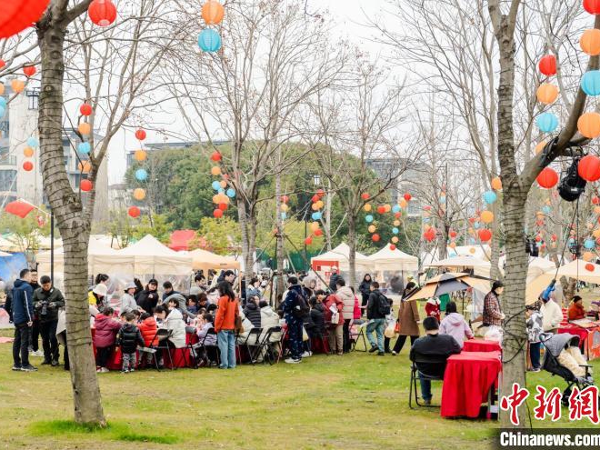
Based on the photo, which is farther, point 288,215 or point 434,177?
point 288,215

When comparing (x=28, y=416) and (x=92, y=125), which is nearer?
(x=28, y=416)

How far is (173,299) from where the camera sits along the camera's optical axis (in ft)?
54.8

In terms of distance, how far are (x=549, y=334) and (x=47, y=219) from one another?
127ft

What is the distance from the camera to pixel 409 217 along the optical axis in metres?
61.5

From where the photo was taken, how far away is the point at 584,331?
17216 millimetres

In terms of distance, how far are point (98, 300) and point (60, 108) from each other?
10674 mm

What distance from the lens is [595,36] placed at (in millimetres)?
8256

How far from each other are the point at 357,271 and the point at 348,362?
65.9 ft

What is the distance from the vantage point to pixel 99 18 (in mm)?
9612

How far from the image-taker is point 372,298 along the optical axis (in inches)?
740

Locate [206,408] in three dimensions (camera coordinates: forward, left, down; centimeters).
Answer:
(1129, 126, 249)

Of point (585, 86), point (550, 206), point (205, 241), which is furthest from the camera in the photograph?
point (205, 241)

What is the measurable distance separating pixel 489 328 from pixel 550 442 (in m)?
7.45

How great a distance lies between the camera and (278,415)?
1089 centimetres

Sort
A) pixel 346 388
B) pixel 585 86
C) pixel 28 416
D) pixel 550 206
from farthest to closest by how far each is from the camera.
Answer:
1. pixel 550 206
2. pixel 346 388
3. pixel 28 416
4. pixel 585 86

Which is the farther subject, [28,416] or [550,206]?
[550,206]

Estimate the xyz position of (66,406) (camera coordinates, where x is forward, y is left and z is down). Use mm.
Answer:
(10845, 3038, 2369)

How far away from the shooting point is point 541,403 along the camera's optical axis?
36.9 ft

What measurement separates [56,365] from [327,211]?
25363 mm

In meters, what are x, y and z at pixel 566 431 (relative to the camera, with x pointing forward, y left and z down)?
(9.59, -3.07, 2.37)

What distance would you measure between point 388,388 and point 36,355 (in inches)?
303

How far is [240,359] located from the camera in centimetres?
1712
